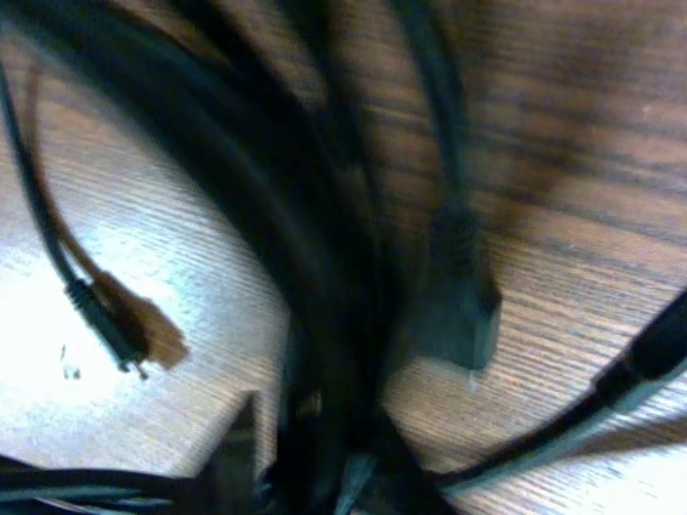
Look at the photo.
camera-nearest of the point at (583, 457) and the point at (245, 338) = point at (583, 457)
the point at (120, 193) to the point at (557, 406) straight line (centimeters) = 15.4
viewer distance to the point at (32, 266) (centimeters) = 18.7
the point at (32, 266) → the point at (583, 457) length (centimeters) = 20.8
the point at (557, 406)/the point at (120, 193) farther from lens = point at (120, 193)
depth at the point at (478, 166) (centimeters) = 11.9
